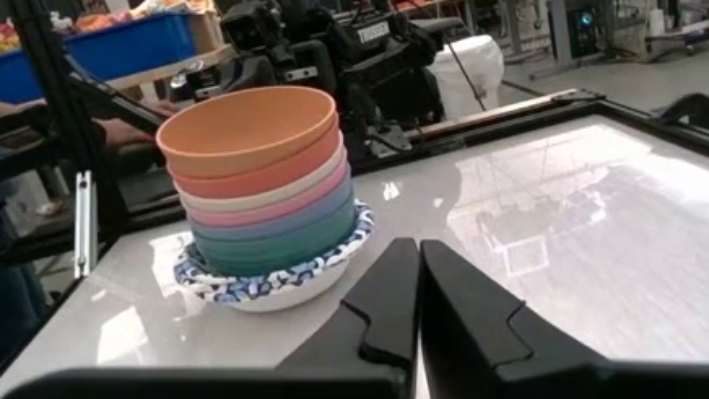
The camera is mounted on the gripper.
Is the patterned bowl @ 280,290 beyond where the jaws end up after a 0.4 metres advance along their pointing direction? Return JSON.
Answer: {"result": false}
Would the pink bowl @ 212,219 remain out ahead of the end effector after it moves 0.4 metres forward? Return JSON.
Answer: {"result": false}
Operator here: in the gripper camera, should I jog up or down to aim at the patterned bowl @ 280,290? Return JSON.
Answer: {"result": "down"}
Could you tell me how far to the left or right the pink bowl @ 212,219 is from the fingers? [metres] Return JSON. Use signs: + is left.
Answer: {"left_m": 0.132}
